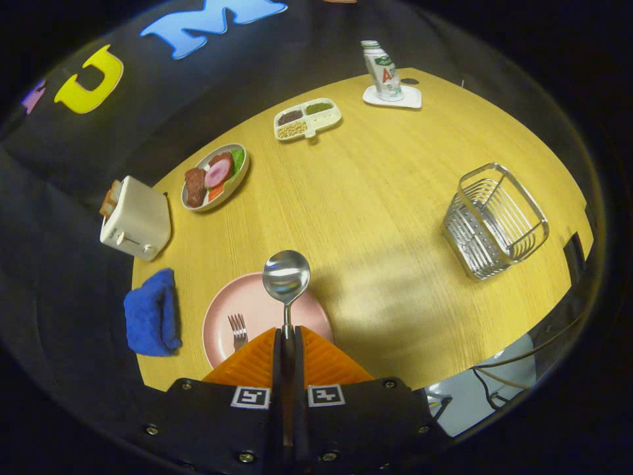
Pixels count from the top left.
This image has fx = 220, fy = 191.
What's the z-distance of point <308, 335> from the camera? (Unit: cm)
12.8
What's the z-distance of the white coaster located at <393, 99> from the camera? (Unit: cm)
37.0
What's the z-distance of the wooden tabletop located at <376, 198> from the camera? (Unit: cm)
29.8
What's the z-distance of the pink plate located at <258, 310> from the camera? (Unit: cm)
27.2
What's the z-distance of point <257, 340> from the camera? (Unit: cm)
11.7
